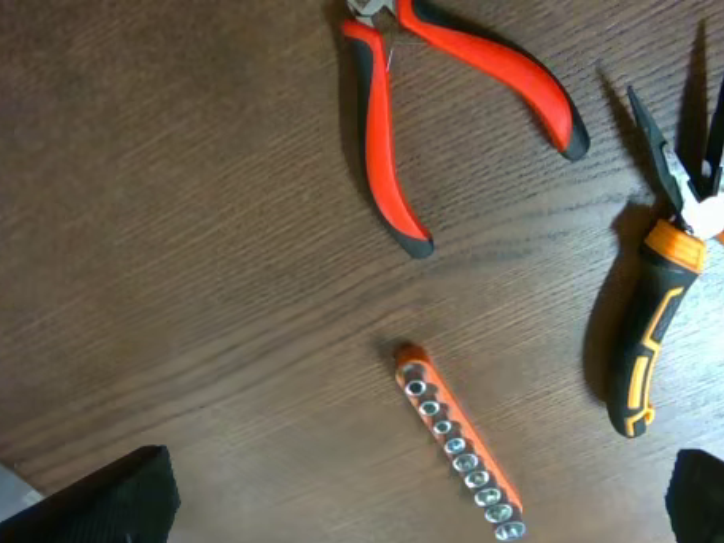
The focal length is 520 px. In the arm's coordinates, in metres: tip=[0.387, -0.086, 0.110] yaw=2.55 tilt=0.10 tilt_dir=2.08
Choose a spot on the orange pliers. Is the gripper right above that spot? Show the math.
Orange pliers: at (472, 45)
Going straight down, the gripper lands at: (390, 234)
Error right in the picture ≈ 0.026 m
Error up in the picture ≈ 0.068 m
Picture right, in the arm's axes = (cos(yaw), sin(yaw)) = (cos(2.55), sin(2.55)) = (-0.830, 0.558)
Picture up, in the arm's axes = (-sin(yaw), cos(yaw)) = (-0.558, -0.830)
Move = error right × picture right + error up × picture up = 0.026 × (-0.830, 0.558) + 0.068 × (-0.558, -0.830) = (-0.060, -0.042) m
Goal = tip + move = (0.387, -0.086) + (-0.060, -0.042) = (0.327, -0.128) m
Length of the move = √((-0.060)² + (-0.042)²) = 0.073 m
Lined up (within 0.02 m)? 0.073 ≥ 0.02, so no
